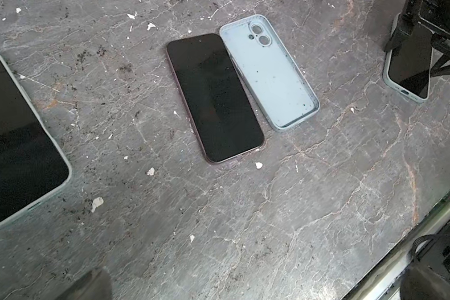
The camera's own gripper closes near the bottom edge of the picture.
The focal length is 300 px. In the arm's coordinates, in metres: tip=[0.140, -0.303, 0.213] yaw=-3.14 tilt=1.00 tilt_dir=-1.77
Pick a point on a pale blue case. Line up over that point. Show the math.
Pale blue case: pixel (269, 71)
Where the gripper would land: (185, 292)
Gap right in the image ≈ 0.079 m
Gap up in the image ≈ 0.235 m
Image right, in the arm's axes = (cos(yaw), sin(yaw)) = (cos(-3.14), sin(-3.14)) = (-1.000, -0.002)
Image up, in the arm's axes = (-sin(yaw), cos(yaw)) = (0.002, -1.000)
Move = gap right · image right + gap up · image up = 0.079 · (-1.000, -0.002) + 0.235 · (0.002, -1.000) = (-0.079, -0.235) m
New position = tip + move = (0.140, -0.303) + (-0.079, -0.235) = (0.061, -0.538) m
Length of the move = √((-0.079)² + (-0.235)²) = 0.248 m
Already lined up (within 0.02 m)? 0.248 ≥ 0.02, so no
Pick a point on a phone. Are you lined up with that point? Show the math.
Phone: pixel (2, 158)
Where the gripper would land: (185, 292)
Gap right in the image ≈ -0.163 m
Gap up in the image ≈ 0.093 m
Image right, in the arm's axes = (cos(yaw), sin(yaw)) = (cos(-3.14), sin(-3.14)) = (-1.000, -0.002)
Image up, in the arm's axes = (-sin(yaw), cos(yaw)) = (0.002, -1.000)
Move = gap right · image right + gap up · image up = -0.163 · (-1.000, -0.002) + 0.093 · (0.002, -1.000) = (0.163, -0.093) m
New position = tip + move = (0.140, -0.303) + (0.163, -0.093) = (0.303, -0.396) m
Length of the move = √(0.163² + (-0.093)²) = 0.188 m
Lined up (within 0.02 m)? 0.188 ≥ 0.02, so no
